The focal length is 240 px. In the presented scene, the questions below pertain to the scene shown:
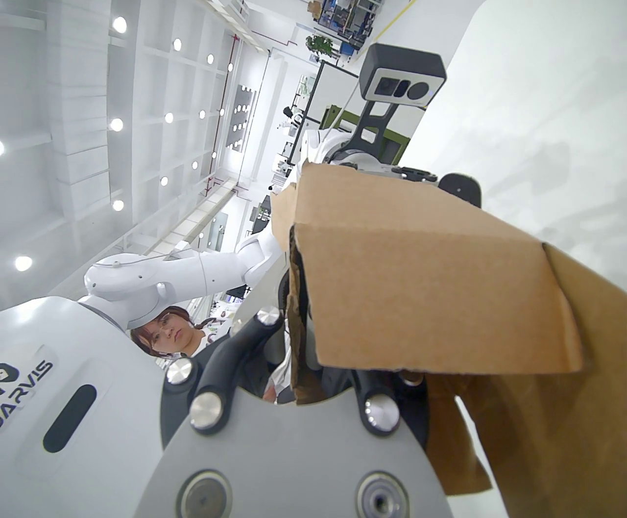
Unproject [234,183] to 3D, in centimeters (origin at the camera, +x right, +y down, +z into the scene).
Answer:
(-203.7, -169.8, 638.1)

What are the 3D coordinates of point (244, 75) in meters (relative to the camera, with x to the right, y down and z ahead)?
(-1.645, -4.340, 5.806)

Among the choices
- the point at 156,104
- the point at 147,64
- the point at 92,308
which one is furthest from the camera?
the point at 156,104

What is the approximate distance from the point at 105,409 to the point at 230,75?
747.1 cm

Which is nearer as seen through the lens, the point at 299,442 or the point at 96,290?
the point at 299,442

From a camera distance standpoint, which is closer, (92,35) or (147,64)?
(92,35)

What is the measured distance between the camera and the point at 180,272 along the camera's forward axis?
0.467 meters

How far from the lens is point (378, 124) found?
25.7 cm

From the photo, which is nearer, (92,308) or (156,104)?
(92,308)

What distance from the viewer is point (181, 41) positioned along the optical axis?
4.202 metres

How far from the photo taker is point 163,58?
3.980 m

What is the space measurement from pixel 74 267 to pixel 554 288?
5631mm

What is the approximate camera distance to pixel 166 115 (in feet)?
14.899

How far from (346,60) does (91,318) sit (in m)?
5.572

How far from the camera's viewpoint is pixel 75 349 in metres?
0.251

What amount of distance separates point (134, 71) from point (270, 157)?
318.7 cm

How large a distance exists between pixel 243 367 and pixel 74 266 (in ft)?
18.199

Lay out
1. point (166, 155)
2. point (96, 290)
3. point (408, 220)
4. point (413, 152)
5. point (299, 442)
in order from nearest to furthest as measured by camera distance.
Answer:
1. point (299, 442)
2. point (408, 220)
3. point (96, 290)
4. point (413, 152)
5. point (166, 155)

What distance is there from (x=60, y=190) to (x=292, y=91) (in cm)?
508.0

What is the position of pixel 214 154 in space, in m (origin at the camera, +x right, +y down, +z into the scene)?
(-2.648, -2.561, 6.482)

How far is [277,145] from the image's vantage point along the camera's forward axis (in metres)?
5.991

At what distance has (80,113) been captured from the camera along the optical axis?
310.6 centimetres

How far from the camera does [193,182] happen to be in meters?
6.242
